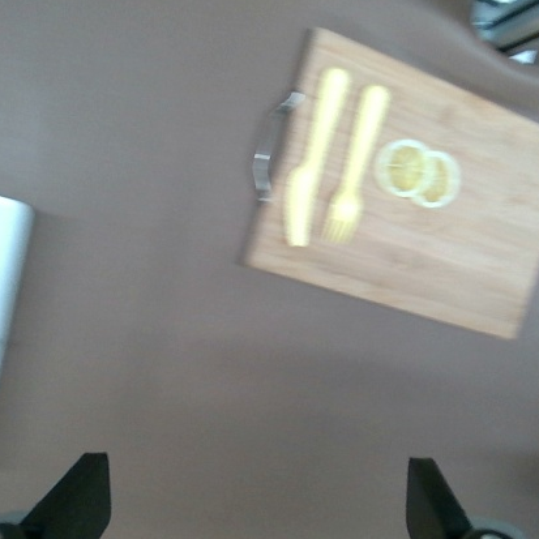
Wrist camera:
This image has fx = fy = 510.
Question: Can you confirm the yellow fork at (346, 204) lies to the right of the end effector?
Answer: yes

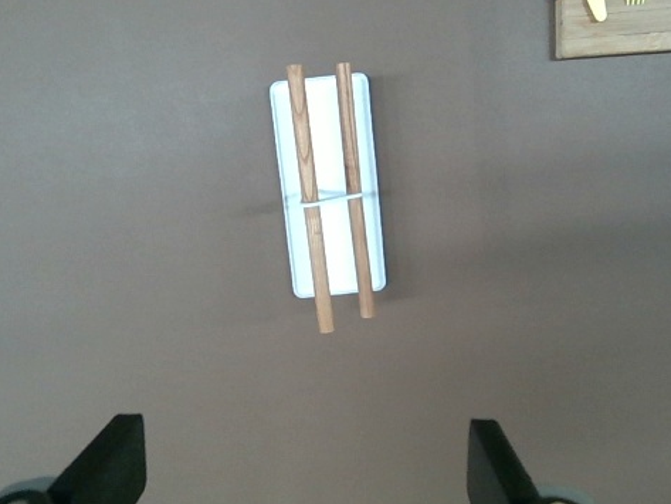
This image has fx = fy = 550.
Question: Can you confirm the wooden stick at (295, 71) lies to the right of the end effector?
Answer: no

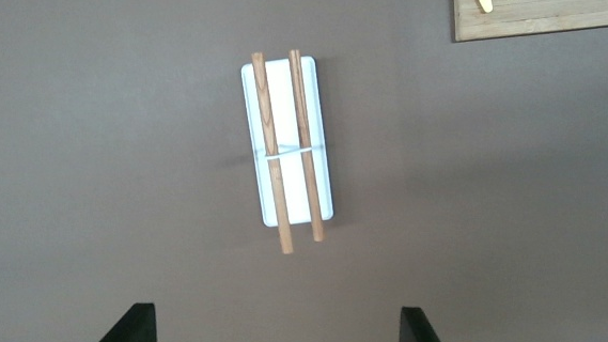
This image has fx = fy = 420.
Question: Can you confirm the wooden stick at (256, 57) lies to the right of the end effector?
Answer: no

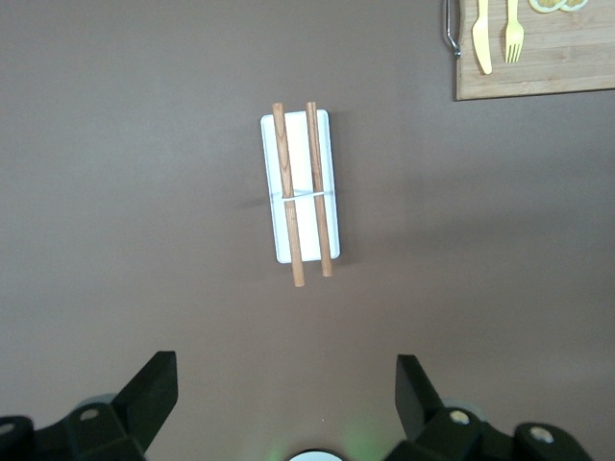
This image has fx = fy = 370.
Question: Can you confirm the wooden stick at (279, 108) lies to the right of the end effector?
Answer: no

